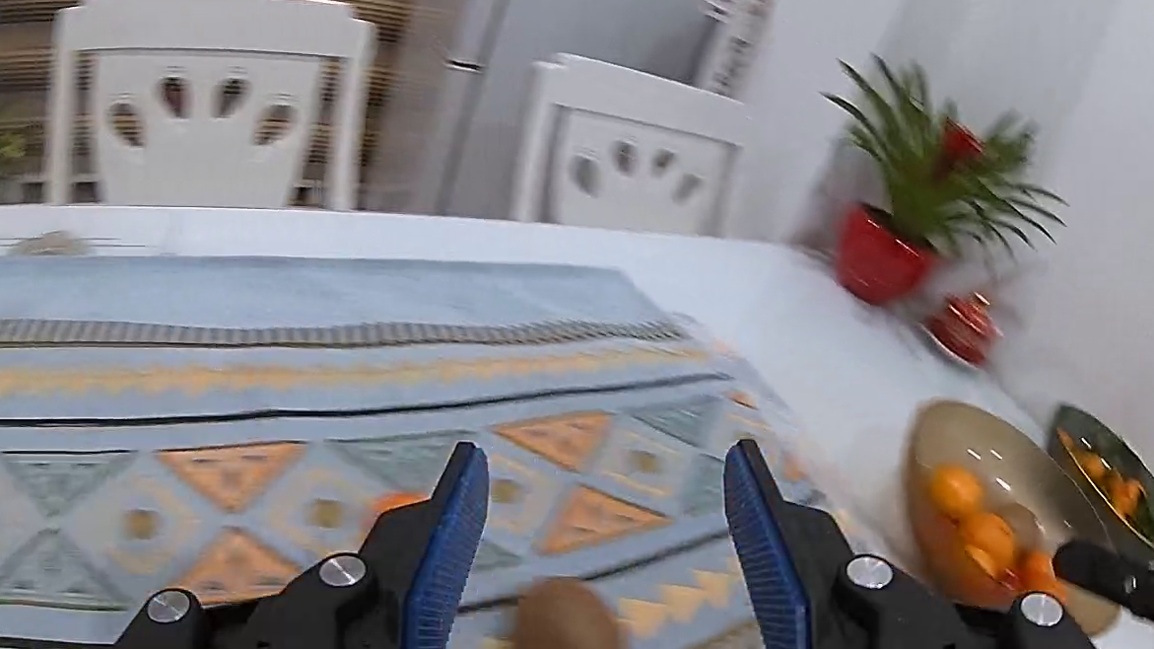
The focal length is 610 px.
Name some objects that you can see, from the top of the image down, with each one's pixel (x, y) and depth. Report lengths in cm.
white chair: [603, 144], 75.5 cm
green potted plant: [948, 187], 71.8 cm
red flower pot: [875, 264], 78.9 cm
orange fruit: [954, 490], 43.3 cm
beige bowl: [1045, 510], 45.9 cm
orange fruit: [988, 535], 38.2 cm
orange fruit: [1036, 568], 38.5 cm

